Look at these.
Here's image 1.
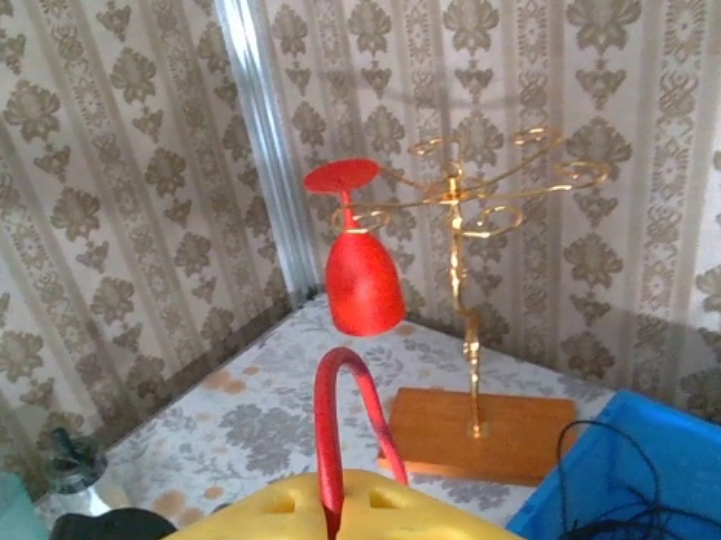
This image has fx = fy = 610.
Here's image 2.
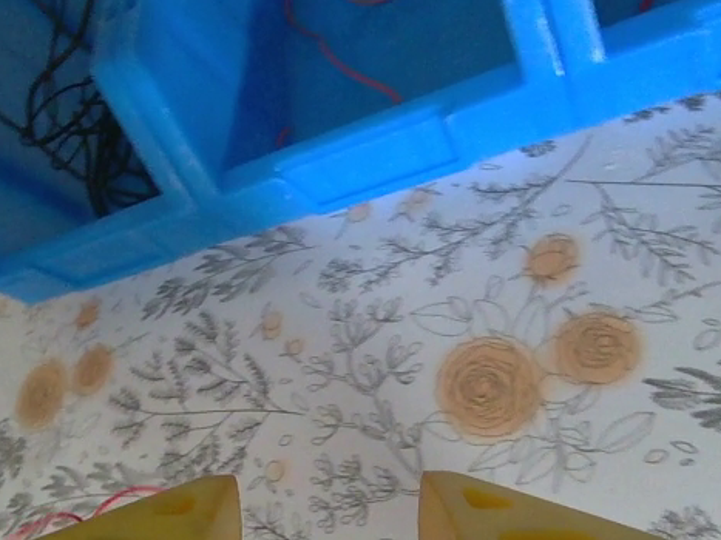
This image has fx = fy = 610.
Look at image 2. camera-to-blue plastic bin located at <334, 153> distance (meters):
0.236
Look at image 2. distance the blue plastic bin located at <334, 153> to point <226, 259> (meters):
0.108
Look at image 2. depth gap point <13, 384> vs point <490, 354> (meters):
0.121
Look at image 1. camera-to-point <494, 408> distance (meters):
0.729
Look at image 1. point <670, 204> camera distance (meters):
0.626
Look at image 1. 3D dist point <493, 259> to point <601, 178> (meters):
0.193
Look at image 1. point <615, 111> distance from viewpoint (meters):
0.618
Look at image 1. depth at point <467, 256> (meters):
0.833
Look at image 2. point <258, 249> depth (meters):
0.308
